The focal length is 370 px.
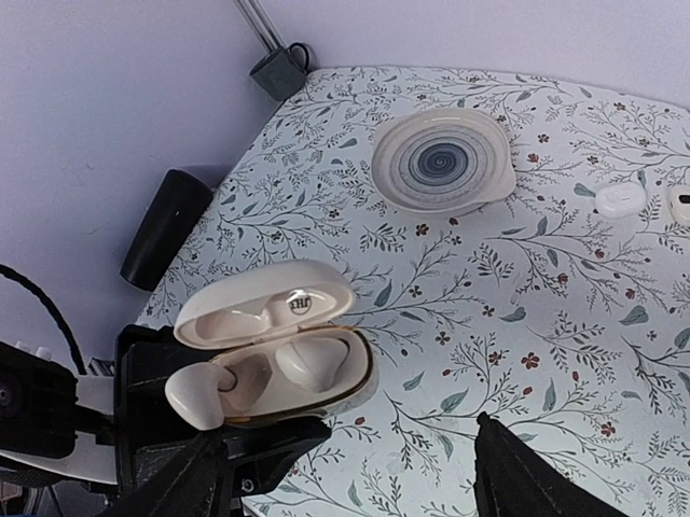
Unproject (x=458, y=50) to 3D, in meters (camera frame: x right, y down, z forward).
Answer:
(0.186, -0.342, 0.523)

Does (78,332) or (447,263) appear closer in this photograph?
(447,263)

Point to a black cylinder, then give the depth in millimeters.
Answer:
(162,228), 566 millimeters

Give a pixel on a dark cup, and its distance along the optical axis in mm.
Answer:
[276, 73], 664 mm

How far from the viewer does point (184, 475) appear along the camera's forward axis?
6.7cm

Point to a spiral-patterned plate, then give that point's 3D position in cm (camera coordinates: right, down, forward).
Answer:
(442, 162), at (12.5, -12.3, 45.6)

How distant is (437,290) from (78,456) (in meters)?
0.353

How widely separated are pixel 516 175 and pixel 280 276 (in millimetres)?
408

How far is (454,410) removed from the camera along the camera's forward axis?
0.321 m

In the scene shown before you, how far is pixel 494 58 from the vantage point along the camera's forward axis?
50.2cm

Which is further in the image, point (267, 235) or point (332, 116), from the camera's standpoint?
point (332, 116)

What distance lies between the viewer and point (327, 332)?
0.326ft

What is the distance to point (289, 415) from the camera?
0.309 ft

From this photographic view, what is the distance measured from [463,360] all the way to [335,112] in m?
0.470

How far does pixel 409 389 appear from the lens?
0.348 meters

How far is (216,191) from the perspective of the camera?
2.121 feet

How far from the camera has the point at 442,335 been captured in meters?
0.362

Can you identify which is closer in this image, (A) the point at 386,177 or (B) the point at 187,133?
(A) the point at 386,177

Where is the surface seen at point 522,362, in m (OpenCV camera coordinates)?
(0.169, 0.101, 0.316)

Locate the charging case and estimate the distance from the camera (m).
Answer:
(283, 347), 0.095 m
